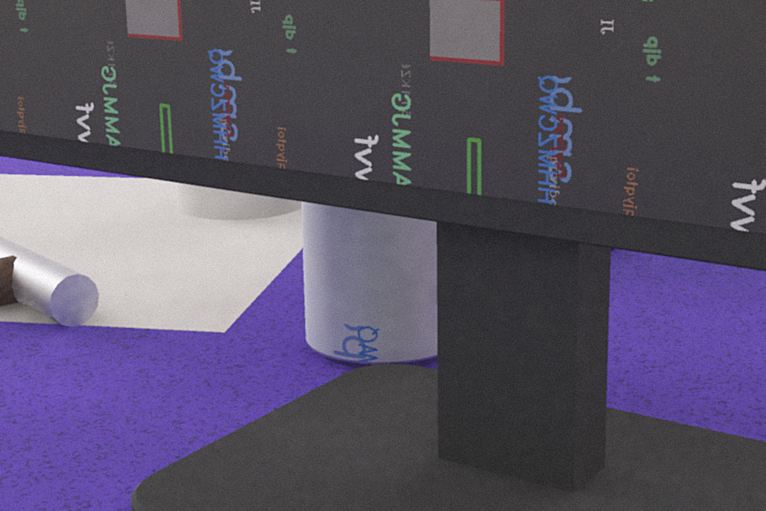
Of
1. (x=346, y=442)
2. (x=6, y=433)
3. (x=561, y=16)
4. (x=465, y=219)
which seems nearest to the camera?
(x=561, y=16)

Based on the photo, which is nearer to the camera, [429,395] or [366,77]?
[366,77]

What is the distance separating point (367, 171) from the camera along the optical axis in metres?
0.489

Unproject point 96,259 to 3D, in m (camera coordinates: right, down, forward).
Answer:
(-0.166, 0.002, 0.814)

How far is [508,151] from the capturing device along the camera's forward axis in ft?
1.493

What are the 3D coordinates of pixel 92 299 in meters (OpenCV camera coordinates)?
(-0.145, 0.022, 0.701)

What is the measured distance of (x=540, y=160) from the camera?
0.449 m

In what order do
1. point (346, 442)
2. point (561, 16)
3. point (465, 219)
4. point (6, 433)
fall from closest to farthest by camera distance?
point (561, 16), point (465, 219), point (346, 442), point (6, 433)

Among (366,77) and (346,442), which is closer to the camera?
(366,77)

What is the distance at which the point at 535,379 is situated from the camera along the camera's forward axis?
482mm

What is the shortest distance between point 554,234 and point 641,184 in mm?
36

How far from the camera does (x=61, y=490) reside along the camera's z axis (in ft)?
1.695

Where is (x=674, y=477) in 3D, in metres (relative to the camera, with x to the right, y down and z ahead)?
(0.103, 0.078, 0.495)

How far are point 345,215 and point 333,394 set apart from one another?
8.3 centimetres

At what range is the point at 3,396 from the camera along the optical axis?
1.996 ft

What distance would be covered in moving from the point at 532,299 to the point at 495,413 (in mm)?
47

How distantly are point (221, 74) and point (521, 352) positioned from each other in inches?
5.91

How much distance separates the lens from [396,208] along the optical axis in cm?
48.6

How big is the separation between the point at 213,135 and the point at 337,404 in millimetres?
122

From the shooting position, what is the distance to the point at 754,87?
1.325ft

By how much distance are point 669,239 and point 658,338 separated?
0.799 ft

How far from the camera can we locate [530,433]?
1.604ft

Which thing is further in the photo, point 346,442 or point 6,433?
point 6,433
